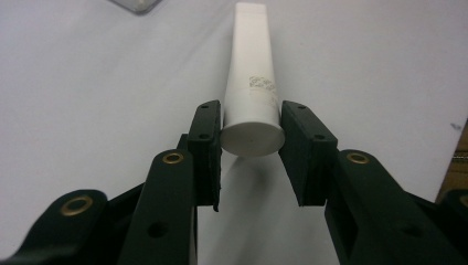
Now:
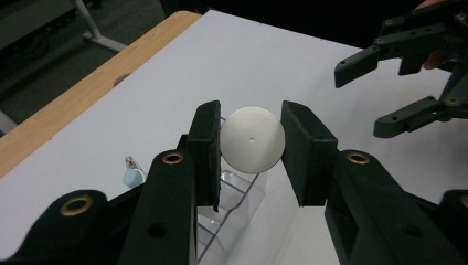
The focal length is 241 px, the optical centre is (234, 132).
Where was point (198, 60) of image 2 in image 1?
out of view
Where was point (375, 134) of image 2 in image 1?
moved
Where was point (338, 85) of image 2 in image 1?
moved
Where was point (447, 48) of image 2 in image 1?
moved
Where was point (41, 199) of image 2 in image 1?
out of view
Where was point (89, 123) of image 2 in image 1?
out of view
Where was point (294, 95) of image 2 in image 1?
out of view
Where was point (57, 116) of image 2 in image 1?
out of view
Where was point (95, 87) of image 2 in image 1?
out of view
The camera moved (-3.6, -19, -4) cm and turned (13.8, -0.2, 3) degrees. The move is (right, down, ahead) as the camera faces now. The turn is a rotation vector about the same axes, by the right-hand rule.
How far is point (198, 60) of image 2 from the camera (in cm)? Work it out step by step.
Match in image 1: out of view, so can't triangulate
Estimated depth ≈ 42.9 cm
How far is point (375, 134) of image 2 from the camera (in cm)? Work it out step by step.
Match in image 1: it moved, so can't triangulate
Estimated depth ≈ 17.6 cm
